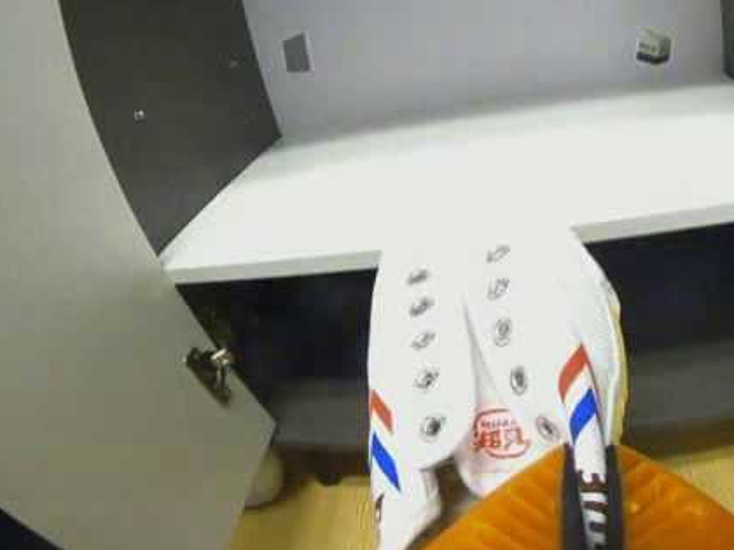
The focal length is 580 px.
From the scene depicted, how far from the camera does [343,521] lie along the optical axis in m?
0.59

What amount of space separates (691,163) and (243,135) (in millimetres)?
471

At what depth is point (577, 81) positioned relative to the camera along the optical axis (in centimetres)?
54.5

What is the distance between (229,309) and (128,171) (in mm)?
178

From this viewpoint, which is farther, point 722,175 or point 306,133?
point 306,133

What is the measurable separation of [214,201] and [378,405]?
0.42 m

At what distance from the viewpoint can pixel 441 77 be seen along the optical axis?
0.59 m

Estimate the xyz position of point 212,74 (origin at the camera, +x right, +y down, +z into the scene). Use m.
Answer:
(-0.179, -0.223, 0.544)

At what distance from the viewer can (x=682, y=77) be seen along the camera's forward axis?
0.50 metres

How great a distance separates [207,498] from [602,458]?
405mm

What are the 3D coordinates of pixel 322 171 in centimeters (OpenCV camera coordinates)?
(-4.5, -10.8, 52.6)

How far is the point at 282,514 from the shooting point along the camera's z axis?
61.9 cm

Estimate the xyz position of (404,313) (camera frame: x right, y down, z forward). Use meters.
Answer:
(0.012, 0.014, 0.183)

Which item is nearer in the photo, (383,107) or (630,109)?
(630,109)

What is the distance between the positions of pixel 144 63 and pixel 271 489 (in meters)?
0.52

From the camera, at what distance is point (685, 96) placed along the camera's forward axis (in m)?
0.44

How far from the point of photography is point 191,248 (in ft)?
1.51

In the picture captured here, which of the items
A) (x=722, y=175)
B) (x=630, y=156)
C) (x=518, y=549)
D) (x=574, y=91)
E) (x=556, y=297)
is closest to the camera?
(x=518, y=549)

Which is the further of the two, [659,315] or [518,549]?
[659,315]

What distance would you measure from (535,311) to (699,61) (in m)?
0.52

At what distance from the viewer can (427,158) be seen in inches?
18.82

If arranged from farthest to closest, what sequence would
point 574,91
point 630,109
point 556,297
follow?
point 574,91 → point 630,109 → point 556,297

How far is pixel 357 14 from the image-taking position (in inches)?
22.10
